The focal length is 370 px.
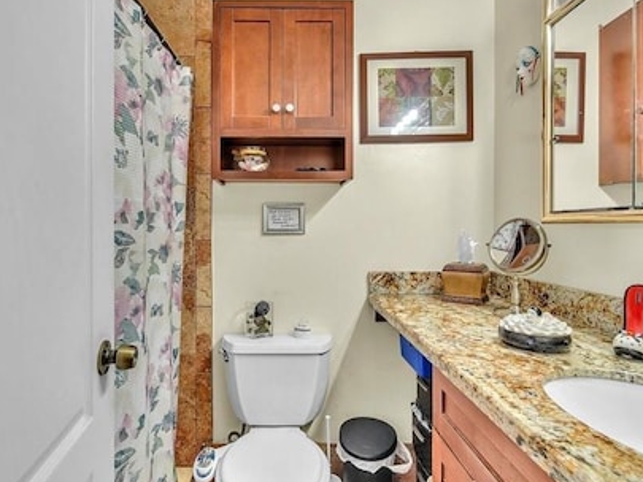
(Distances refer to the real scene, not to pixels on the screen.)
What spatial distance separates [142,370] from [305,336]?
798 millimetres

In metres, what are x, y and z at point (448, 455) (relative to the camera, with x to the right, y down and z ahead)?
(0.30, 0.53, 0.95)

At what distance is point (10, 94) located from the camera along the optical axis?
0.39 metres

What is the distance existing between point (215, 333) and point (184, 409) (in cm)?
36

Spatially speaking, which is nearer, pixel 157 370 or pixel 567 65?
pixel 157 370

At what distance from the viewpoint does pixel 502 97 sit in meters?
1.72

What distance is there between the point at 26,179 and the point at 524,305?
161cm

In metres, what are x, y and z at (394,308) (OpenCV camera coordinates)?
(0.26, 0.25, 1.44)

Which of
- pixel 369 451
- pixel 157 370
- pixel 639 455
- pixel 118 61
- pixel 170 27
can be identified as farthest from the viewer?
pixel 170 27

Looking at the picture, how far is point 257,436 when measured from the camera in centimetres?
133

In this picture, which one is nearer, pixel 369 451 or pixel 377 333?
pixel 369 451

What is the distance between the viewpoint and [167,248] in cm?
119

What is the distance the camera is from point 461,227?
5.88ft

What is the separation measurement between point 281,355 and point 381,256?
64cm

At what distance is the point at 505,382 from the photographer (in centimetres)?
77

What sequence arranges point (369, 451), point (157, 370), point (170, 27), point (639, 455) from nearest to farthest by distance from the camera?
point (639, 455) < point (157, 370) < point (369, 451) < point (170, 27)

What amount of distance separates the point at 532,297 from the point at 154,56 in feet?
5.16

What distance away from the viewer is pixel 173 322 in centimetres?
124

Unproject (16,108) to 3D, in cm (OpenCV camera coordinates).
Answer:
(-36, -16, 40)

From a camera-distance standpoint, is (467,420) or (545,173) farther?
(545,173)

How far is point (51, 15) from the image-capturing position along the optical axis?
0.47 metres

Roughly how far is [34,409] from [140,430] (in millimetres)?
598

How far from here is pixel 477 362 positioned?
885 mm
